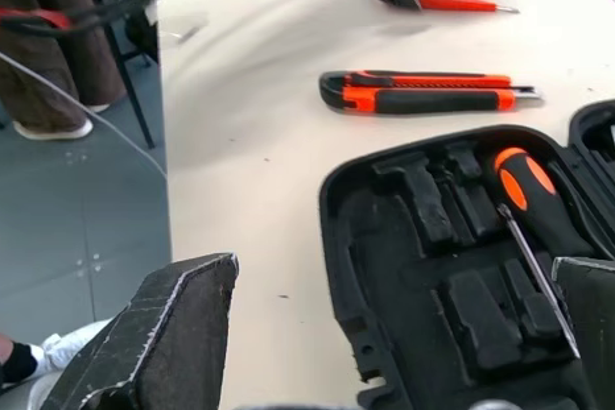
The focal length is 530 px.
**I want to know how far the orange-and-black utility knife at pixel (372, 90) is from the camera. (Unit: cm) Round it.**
36 cm

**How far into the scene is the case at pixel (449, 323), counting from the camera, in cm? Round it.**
25 cm

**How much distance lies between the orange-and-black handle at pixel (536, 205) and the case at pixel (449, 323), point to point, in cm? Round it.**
8 cm

